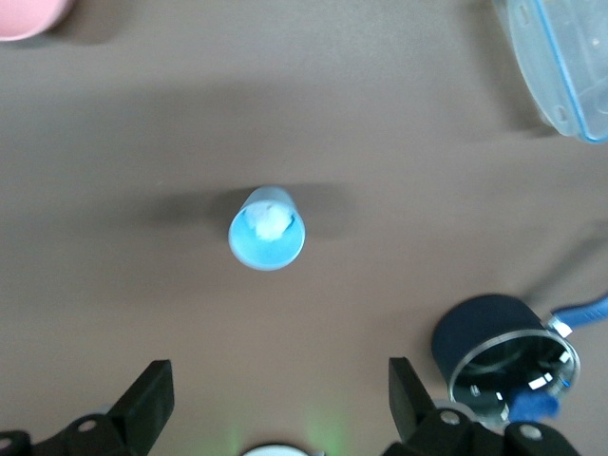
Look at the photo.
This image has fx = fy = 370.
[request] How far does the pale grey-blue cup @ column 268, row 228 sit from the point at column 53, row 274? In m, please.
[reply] Approximately 0.295 m.
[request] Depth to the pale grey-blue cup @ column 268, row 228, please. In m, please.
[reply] Approximately 0.440 m.
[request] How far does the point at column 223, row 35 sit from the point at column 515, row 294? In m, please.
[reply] Approximately 0.512 m.
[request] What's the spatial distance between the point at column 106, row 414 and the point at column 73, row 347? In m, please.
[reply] Approximately 0.516 m.
